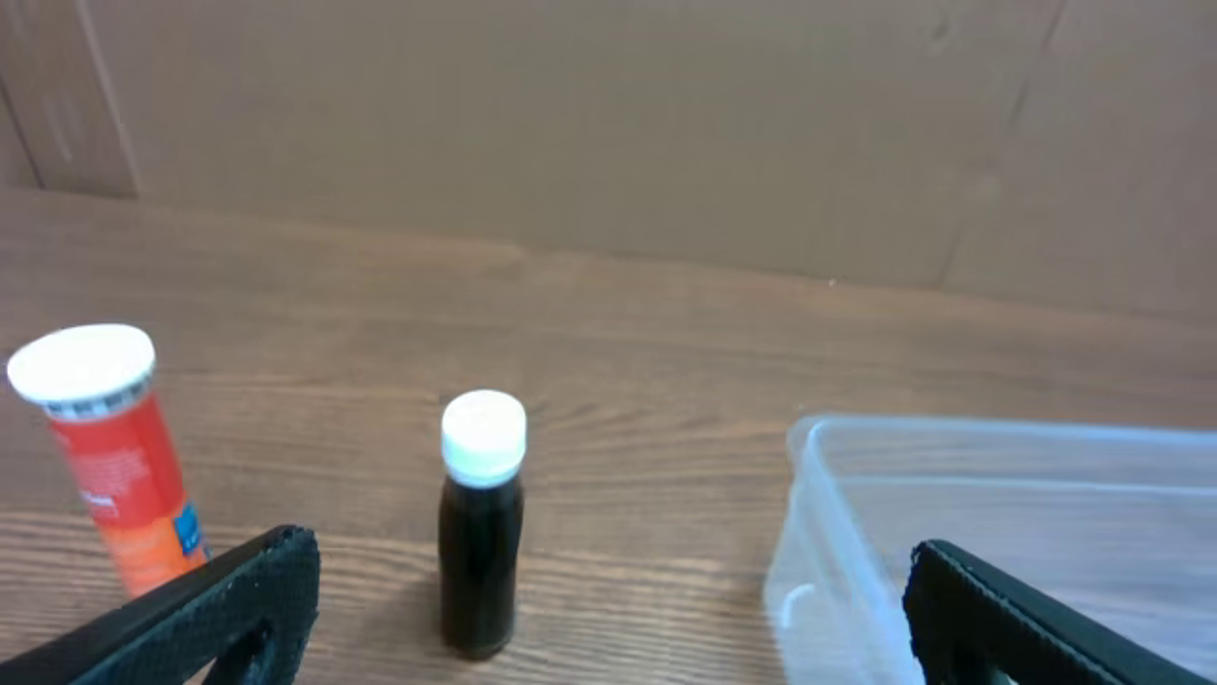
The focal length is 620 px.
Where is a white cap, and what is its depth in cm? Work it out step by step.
Location: (483, 427)
Edges: (483, 391), (483, 488)
Span in pixels = 488 - 391 = 97 px
Physical span: about 3.6 cm
Depth = focal length * physical span / span in pixels = 620 * 3.6 / 97 = 23.0 cm
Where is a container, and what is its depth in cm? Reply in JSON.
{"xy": [1079, 503], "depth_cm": 30.0}
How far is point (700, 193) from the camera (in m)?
0.59
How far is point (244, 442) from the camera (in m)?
0.34
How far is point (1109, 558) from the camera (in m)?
0.33
